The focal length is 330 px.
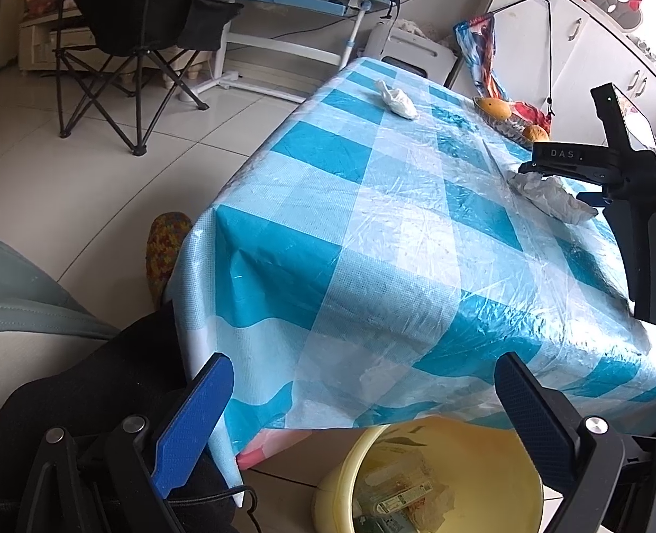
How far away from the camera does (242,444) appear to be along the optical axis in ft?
0.609

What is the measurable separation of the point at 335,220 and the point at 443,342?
7.3 centimetres

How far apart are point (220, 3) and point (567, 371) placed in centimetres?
113.1

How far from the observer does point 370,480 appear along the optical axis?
35.7cm

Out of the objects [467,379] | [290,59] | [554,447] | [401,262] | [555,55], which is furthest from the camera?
[290,59]

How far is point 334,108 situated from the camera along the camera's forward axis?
24.8cm

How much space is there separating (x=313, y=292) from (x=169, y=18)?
0.949m

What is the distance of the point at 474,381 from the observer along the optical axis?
0.156 m

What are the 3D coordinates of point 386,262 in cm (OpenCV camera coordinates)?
(2.4, -0.2, 13.3)

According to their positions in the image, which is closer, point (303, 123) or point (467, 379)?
point (467, 379)

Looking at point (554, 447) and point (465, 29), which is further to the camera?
point (465, 29)

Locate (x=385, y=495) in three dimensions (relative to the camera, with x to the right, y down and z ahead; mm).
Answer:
(64, 285, 329)

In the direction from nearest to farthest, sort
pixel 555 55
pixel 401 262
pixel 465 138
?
1. pixel 401 262
2. pixel 465 138
3. pixel 555 55

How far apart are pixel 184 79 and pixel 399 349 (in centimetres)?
158.7

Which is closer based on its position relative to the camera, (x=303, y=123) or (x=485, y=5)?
(x=303, y=123)

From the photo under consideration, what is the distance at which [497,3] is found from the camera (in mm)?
807

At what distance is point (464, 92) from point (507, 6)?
43.6cm

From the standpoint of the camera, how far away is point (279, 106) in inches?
50.22

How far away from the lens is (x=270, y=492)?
383 mm

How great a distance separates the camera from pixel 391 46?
1.043 m

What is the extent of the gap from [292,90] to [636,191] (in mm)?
1517

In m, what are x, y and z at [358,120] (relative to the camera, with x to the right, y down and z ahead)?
(0.023, -0.117, 0.243)

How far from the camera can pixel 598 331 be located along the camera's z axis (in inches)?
5.56
